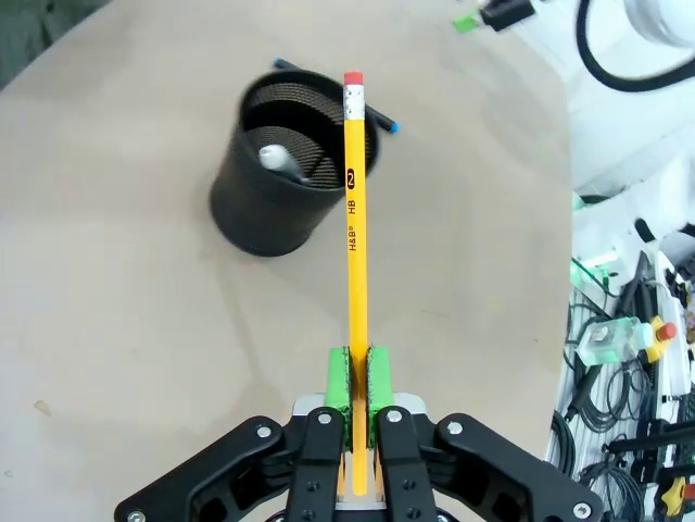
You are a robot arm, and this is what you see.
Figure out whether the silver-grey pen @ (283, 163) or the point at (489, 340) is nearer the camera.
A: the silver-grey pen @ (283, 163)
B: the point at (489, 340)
A
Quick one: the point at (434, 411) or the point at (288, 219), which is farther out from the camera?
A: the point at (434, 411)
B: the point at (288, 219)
A
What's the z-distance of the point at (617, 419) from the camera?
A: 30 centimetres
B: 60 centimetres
B
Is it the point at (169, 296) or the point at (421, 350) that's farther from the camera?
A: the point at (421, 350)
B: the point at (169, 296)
A
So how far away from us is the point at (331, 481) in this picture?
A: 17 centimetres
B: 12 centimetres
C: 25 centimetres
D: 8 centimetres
D
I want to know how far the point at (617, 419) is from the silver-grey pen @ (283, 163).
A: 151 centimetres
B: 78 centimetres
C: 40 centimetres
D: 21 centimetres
B
